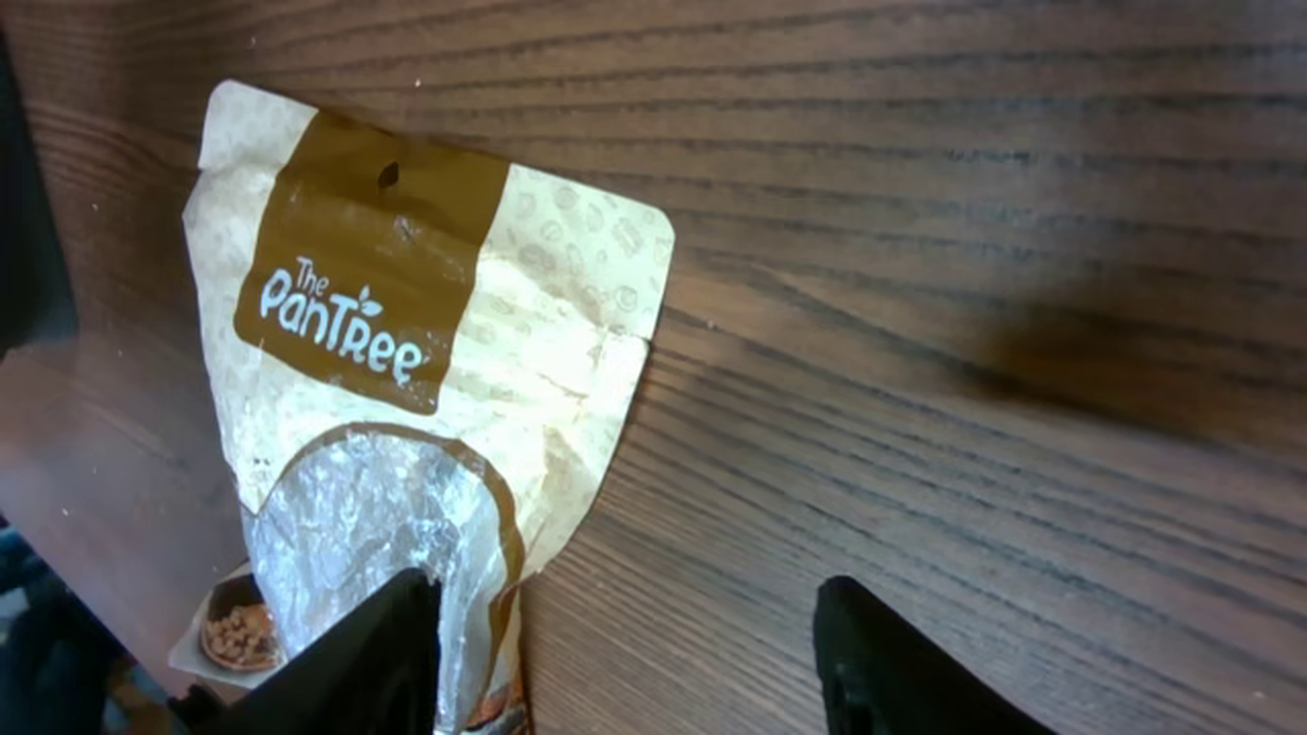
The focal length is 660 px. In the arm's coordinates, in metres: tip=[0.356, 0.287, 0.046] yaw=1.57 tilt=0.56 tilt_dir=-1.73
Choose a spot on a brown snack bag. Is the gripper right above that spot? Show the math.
Brown snack bag: pixel (429, 282)
Spot straight below the gripper: (784, 458)
Offset right in the picture ≈ -0.085 m
Offset up in the picture ≈ 0.030 m
Picture right, in the arm's axes = (cos(yaw), sin(yaw)) = (cos(1.57), sin(1.57)) = (0.001, 1.000)
Picture up, in the arm's axes = (-sin(yaw), cos(yaw)) = (-1.000, 0.001)
Move = offset right · picture right + offset up · picture up = -0.085 · (0.001, 1.000) + 0.030 · (-1.000, 0.001) = (-0.030, -0.085) m
Target = tip + move = (0.356, 0.287) + (-0.030, -0.085) = (0.326, 0.202) m
Distance to move = √((-0.030)² + (-0.085)²) = 0.090 m
Lined up (within 0.02 m)? 0.090 ≥ 0.02, so no
